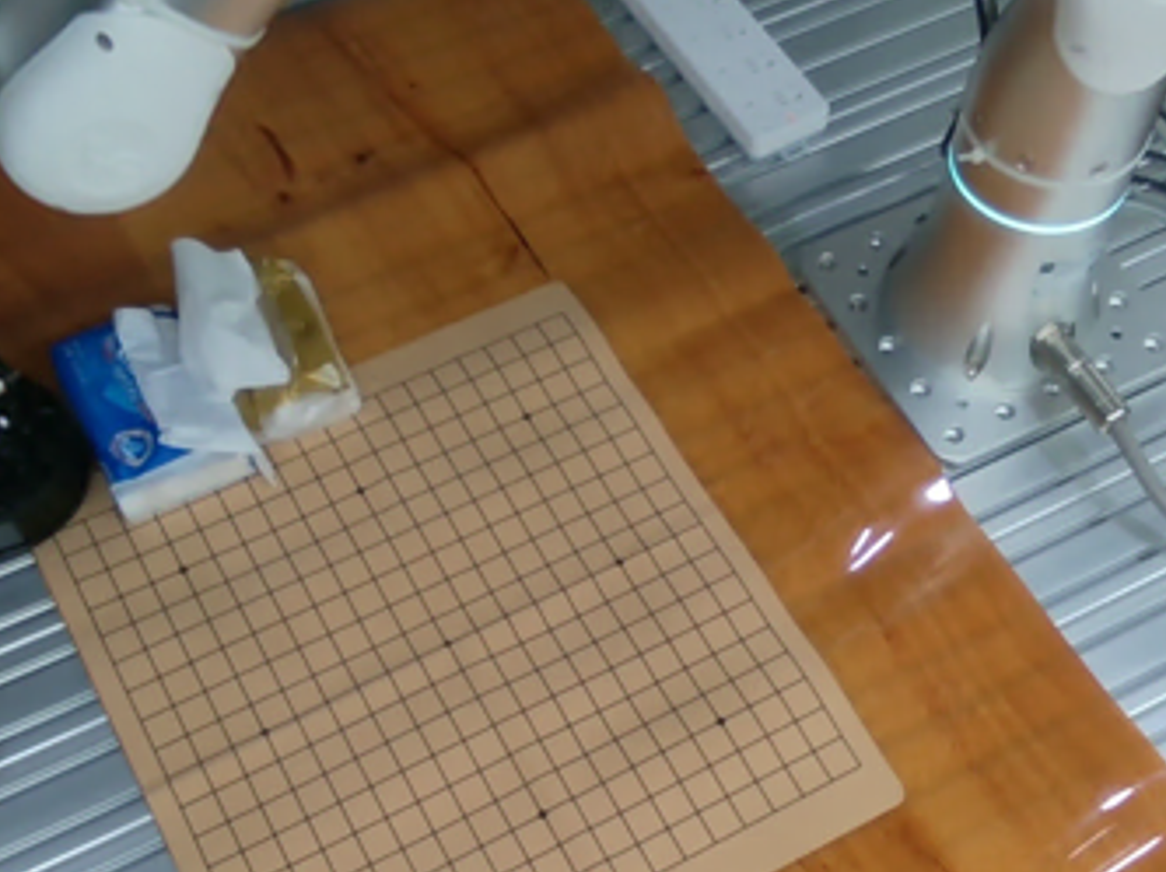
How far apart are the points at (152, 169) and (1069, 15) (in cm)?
51.6
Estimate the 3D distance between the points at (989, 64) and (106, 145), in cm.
55.2
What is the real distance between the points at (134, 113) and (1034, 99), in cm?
54.2
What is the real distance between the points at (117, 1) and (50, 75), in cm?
4.6
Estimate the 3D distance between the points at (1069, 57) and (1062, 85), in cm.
2.3
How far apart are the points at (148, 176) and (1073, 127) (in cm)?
55.7
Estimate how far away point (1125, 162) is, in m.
1.039
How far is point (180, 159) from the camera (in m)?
0.794
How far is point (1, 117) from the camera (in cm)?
74.9
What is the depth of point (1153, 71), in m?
0.964
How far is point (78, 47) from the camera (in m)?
0.731
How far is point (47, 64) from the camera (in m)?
0.736
